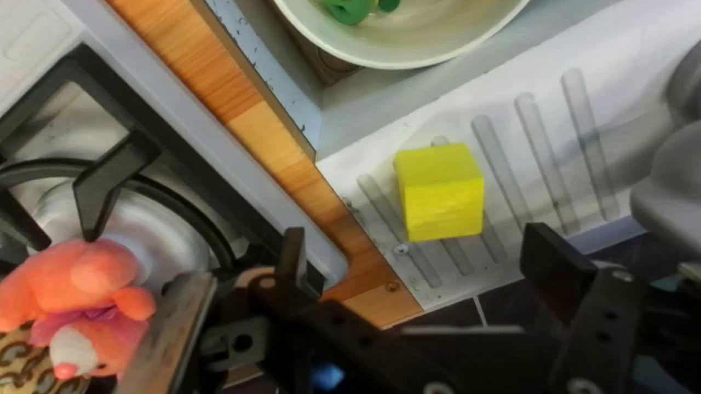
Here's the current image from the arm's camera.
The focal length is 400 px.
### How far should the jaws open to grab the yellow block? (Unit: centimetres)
About 3.1 cm

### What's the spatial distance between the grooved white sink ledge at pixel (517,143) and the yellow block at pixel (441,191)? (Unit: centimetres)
About 4.7 cm

